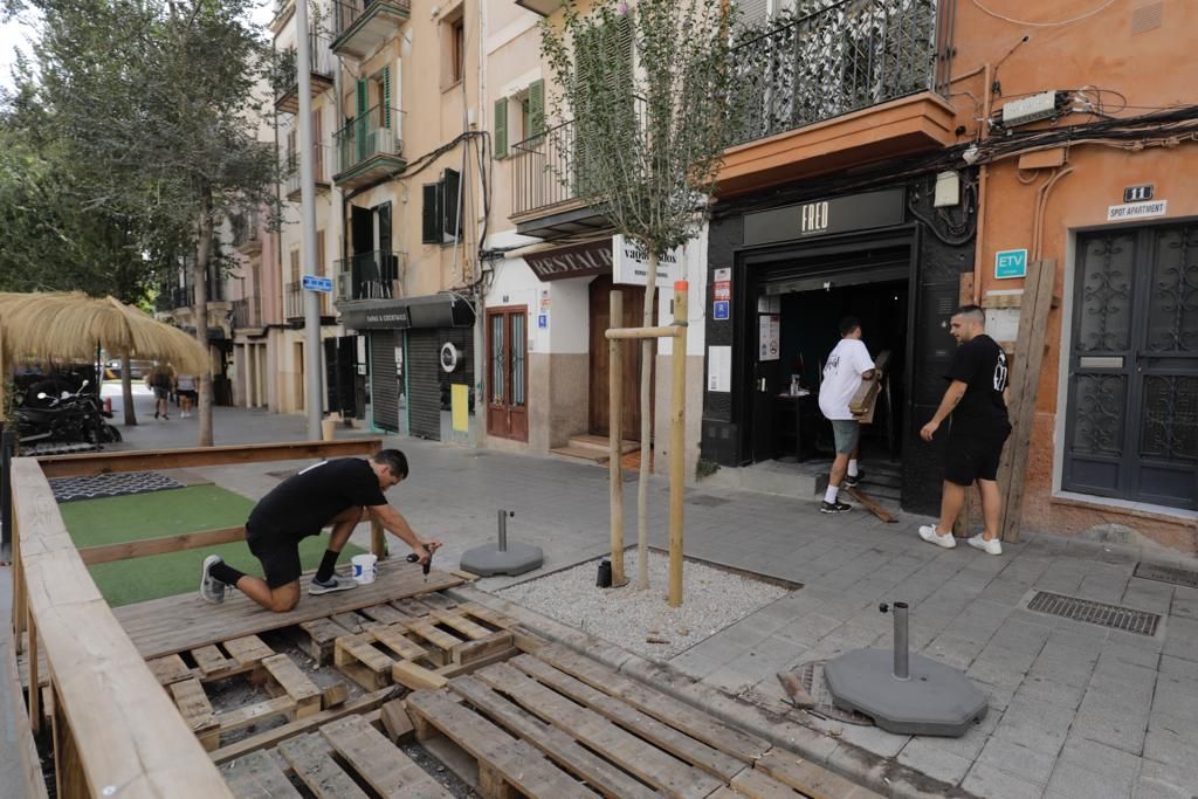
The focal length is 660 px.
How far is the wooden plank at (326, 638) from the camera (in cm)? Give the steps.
Endpoints: (299, 626), (333, 649)
Real span: about 25.4 cm
Apparent span = sqrt((333 - 299)^2 + (649 - 626)^2) = 41 px
Depth = focal length * real span / apparent span = 660 * 25.4 / 41 = 408.9 cm
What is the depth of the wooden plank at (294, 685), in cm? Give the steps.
Endpoints: (264, 658), (317, 711)
Real span: about 38.7 cm
Apparent span = sqrt((317 - 264)^2 + (711 - 658)^2) = 75 px
Depth = focal length * real span / apparent span = 660 * 38.7 / 75 = 340.6 cm
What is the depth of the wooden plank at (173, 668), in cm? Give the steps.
Endpoints: (147, 663), (194, 676)
Real span: about 26.3 cm
Apparent span = sqrt((194 - 147)^2 + (676 - 663)^2) = 49 px
Depth = focal length * real span / apparent span = 660 * 26.3 / 49 = 354.2 cm
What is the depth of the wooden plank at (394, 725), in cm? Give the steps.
Endpoints: (387, 702), (405, 742)
Real span: about 21.3 cm
Apparent span = sqrt((405 - 387)^2 + (742 - 702)^2) = 44 px
Depth = focal length * real span / apparent span = 660 * 21.3 / 44 = 319.5 cm
